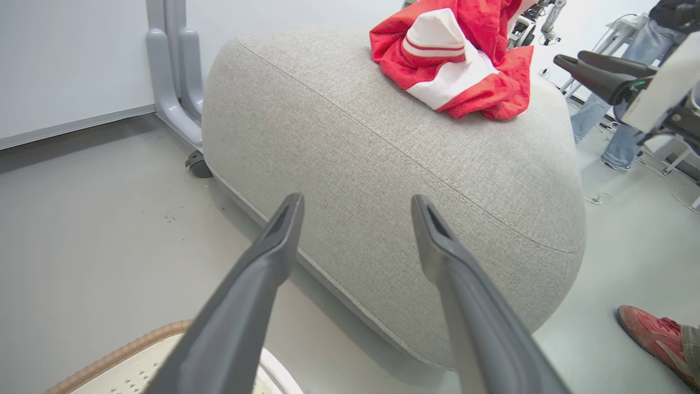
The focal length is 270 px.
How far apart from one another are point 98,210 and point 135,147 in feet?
0.608

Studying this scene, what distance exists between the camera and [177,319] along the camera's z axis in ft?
1.277

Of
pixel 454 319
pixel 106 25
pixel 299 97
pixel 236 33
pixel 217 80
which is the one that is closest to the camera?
pixel 454 319

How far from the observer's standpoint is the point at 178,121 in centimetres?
58.6

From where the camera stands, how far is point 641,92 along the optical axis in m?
0.268

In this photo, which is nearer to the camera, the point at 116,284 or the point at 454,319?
the point at 454,319

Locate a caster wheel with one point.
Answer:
(198, 164)

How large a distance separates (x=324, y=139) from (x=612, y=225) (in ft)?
4.708

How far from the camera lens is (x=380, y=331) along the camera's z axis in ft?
1.249

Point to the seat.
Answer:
(383, 136)

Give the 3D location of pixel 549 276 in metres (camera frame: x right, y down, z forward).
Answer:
(0.190, 0.084, 0.251)

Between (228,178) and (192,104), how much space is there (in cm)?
32.9

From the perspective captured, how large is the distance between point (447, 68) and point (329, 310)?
0.420 m

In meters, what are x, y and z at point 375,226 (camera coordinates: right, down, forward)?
(0.027, 0.042, 0.295)

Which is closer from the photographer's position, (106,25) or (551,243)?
(551,243)

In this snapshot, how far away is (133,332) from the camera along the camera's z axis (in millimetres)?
359

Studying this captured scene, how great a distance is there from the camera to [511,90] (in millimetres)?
311

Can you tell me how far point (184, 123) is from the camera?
587 millimetres

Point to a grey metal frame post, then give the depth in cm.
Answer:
[175, 82], 59.8 cm

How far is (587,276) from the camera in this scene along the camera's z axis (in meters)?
0.800
